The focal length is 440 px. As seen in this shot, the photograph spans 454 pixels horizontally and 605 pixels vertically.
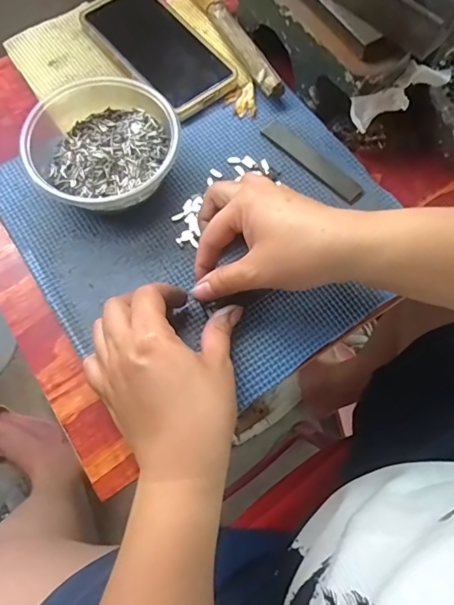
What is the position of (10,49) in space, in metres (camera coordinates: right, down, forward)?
(-0.208, -0.243, 0.427)

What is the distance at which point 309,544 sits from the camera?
1.152 ft

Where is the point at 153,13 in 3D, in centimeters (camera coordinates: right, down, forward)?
(-6.9, -27.4, 42.2)

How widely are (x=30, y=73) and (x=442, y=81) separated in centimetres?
36.0

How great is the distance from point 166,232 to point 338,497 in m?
0.260

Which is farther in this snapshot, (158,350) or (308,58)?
(308,58)

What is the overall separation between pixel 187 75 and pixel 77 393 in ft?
0.944

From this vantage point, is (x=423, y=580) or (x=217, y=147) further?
(x=217, y=147)

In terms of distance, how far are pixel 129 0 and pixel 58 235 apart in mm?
251

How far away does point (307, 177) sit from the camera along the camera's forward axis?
37.2 cm

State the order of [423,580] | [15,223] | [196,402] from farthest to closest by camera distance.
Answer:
[15,223], [196,402], [423,580]

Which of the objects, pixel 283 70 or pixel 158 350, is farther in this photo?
pixel 283 70

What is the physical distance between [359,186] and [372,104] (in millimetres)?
68

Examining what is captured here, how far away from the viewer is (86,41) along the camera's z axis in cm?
42.4

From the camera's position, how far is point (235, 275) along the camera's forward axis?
0.292m

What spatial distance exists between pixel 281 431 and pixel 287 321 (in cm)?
79.0

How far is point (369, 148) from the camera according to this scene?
0.389 meters

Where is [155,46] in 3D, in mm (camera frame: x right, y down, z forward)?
(-66, -234, 406)

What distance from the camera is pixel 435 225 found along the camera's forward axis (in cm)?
24.7

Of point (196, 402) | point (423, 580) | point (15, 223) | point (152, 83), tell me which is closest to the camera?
point (423, 580)

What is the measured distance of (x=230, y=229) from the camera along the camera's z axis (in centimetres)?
29.6

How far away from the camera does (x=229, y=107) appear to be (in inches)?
15.62

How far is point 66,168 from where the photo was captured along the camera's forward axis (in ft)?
1.149
